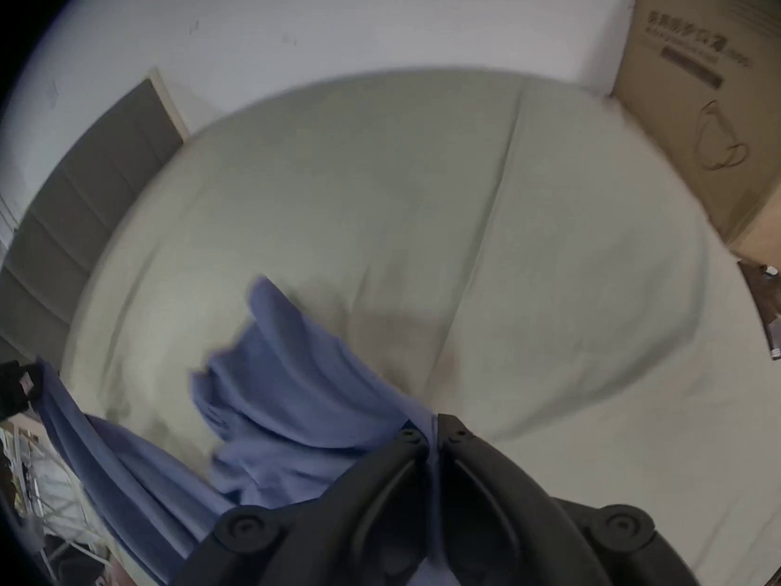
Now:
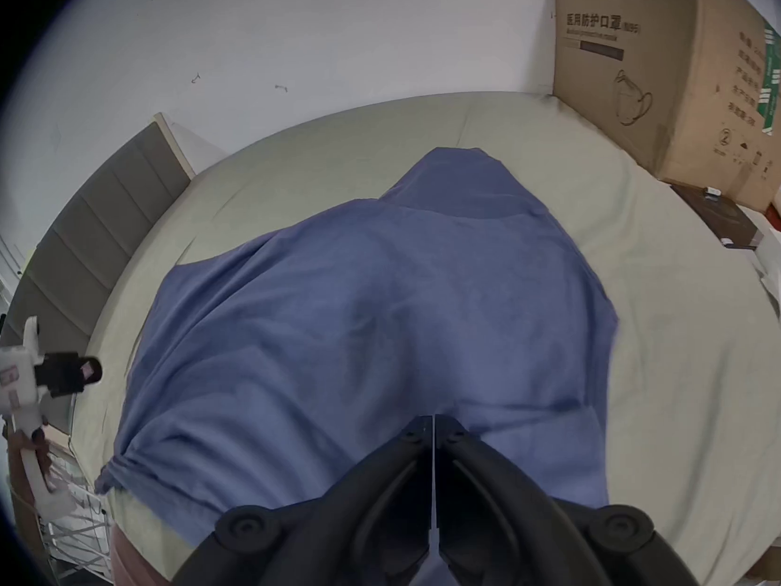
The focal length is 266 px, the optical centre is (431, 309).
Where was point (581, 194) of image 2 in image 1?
[659, 278]
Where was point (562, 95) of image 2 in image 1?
[625, 98]
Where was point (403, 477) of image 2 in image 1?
on the gripper
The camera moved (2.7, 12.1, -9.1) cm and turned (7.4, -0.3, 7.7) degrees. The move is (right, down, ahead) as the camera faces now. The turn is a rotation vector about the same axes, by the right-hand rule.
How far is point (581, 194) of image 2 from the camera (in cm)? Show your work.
Same point in image 1: (659, 278)
Lens distortion: too large to triangulate
Depth by eye: about 30.2 cm
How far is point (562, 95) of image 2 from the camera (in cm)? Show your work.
Same point in image 1: (625, 98)
Lens distortion: too large to triangulate
Depth by eye: about 59.7 cm
